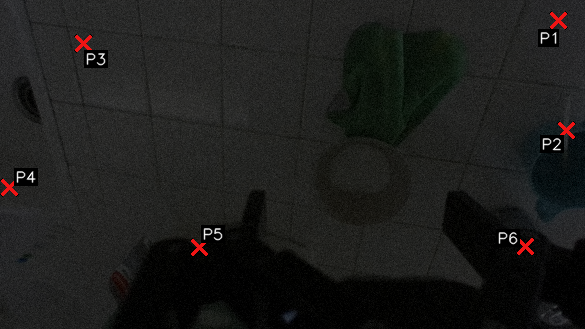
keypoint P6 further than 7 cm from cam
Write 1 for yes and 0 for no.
1
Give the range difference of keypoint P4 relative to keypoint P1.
39.0 cm
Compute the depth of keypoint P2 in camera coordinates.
36.6 cm
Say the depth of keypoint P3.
46.6 cm
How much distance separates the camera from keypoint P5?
11.7 cm
